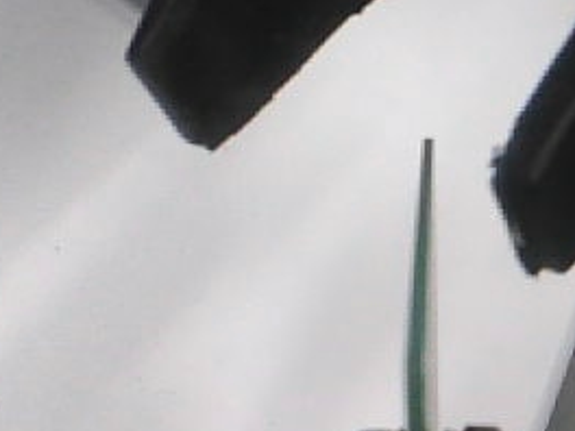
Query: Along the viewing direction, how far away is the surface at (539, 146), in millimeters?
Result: ~122 millimeters
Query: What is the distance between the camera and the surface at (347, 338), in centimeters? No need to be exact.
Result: ~34 centimeters
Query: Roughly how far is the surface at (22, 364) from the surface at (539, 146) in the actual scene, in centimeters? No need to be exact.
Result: ~20 centimeters
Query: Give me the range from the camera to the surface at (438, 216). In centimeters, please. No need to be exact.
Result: ~40 centimeters
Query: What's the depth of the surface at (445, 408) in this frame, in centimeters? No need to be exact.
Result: ~35 centimeters
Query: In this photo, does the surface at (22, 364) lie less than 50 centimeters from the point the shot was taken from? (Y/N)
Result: Y
